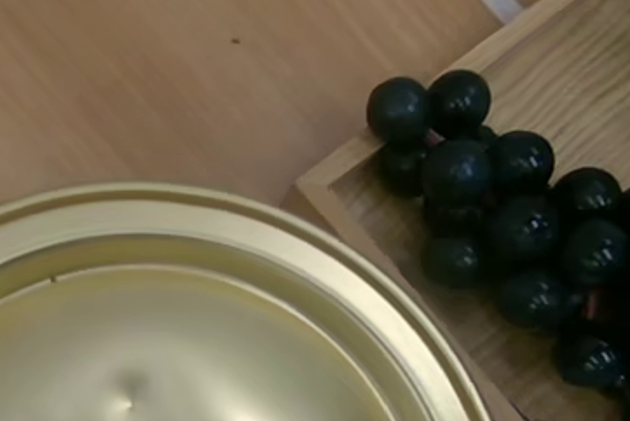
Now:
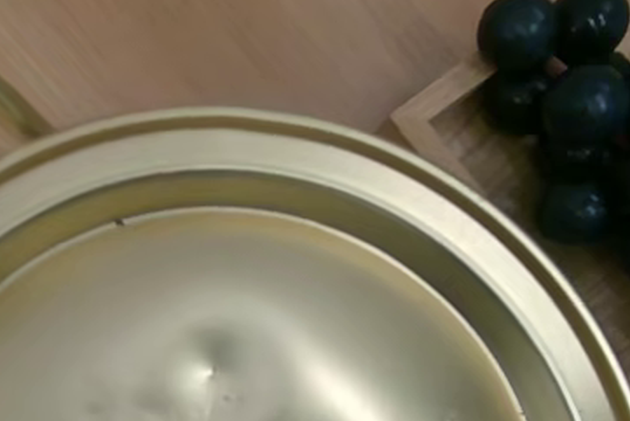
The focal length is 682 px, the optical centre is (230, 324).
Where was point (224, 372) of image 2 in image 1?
[141, 404]
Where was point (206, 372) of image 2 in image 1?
[126, 405]
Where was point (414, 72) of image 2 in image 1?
[320, 143]
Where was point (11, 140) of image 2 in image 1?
out of view
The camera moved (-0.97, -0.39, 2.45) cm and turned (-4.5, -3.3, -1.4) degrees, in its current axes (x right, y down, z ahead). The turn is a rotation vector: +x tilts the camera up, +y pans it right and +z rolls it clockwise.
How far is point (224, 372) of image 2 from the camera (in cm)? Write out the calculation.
Match in image 1: (141, 404)
Lens distortion: small
Without the rotation = (141, 404) rotated by (4.5, 3.3, 1.4) degrees = (180, 348)
Shift in x = 180 - 224 = -44 px
Pixels from centre = 180 - 230 = -50 px
Depth = (focal length × move right - pixels from centre × move ahead) / shift = (682 × (-0.97) - (-50) × 2.45) / (-44) = (-661.54 - (-122.5)) / (-44) = -539.04 / (-44) = 12.3 cm
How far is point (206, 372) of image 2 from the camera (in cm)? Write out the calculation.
Match in image 1: (126, 405)
Lens distortion: small
Without the rotation = (126, 405) rotated by (4.5, 3.3, 1.4) degrees = (165, 349)
Shift in x = 165 - 206 = -41 px
Pixels from centre = 165 - 230 = -65 px
Depth = (focal length × move right - pixels from centre × move ahead) / shift = (682 × (-0.97) - (-65) × 2.45) / (-41) = (-661.54 - (-159.25)) / (-41) = -502.29 / (-41) = 12.3 cm
